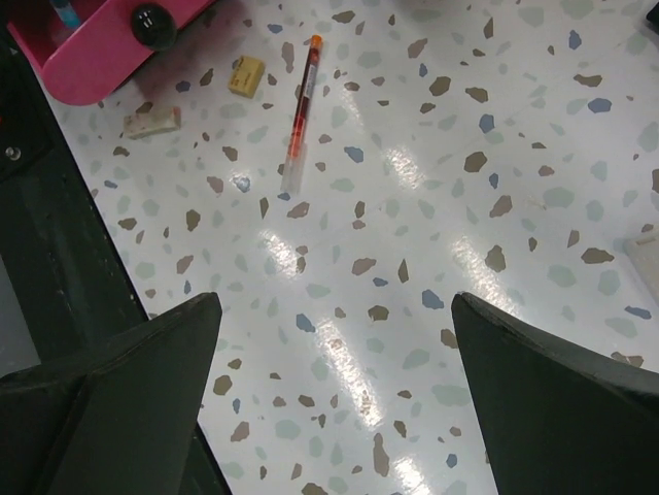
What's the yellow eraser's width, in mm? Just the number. 24
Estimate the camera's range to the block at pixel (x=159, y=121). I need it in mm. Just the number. 374
